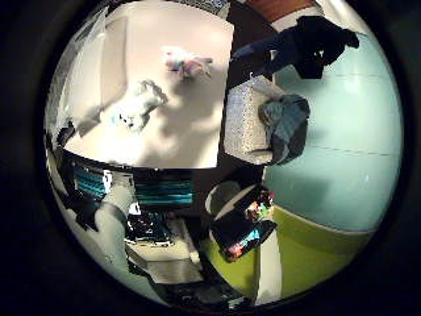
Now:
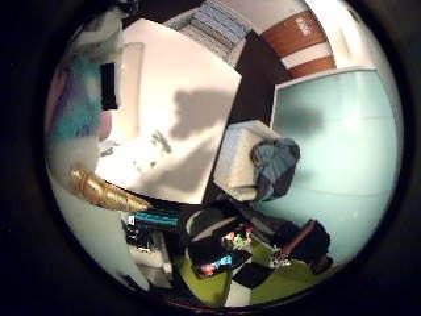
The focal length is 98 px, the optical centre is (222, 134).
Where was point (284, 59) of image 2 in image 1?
[274, 24]
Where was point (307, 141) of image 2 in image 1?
[311, 99]
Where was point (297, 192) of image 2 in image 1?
[312, 153]
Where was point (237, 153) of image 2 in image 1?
[244, 114]
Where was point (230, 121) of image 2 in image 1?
[230, 87]
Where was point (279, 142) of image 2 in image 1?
[286, 99]
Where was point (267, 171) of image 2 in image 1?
[279, 131]
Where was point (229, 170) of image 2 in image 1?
[239, 133]
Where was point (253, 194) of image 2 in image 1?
[268, 156]
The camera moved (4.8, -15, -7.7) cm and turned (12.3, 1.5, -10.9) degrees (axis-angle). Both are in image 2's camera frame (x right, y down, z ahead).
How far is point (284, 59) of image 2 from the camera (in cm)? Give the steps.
Match in image 1: (274, 24)
Lens distortion: too large to triangulate
Depth by eye: about 298.2 cm
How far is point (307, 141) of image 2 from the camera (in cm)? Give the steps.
Match in image 1: (311, 99)
Lens distortion: too large to triangulate
Depth by eye: about 140.3 cm
